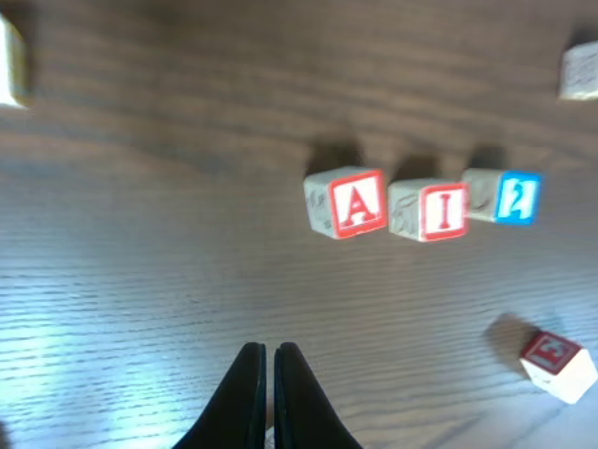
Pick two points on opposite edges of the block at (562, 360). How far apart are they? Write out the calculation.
Physical size ≈ 4.0 cm
Opposite edges: (542, 388), (576, 343)
Size in the image = √((576 - 542)² + (388 - 343)²) = 56 px
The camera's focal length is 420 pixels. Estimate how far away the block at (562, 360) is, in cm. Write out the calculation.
Distance = focal length · physical size / size in the image = 420 · 4.0 / 56 = 30.0 cm
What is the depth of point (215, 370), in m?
0.23
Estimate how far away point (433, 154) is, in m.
0.26
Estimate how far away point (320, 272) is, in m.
0.24
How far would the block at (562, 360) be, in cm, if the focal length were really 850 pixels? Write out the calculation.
Distance = focal length · physical size / size in the image = 850 · 4.0 / 56 = 60.7 cm
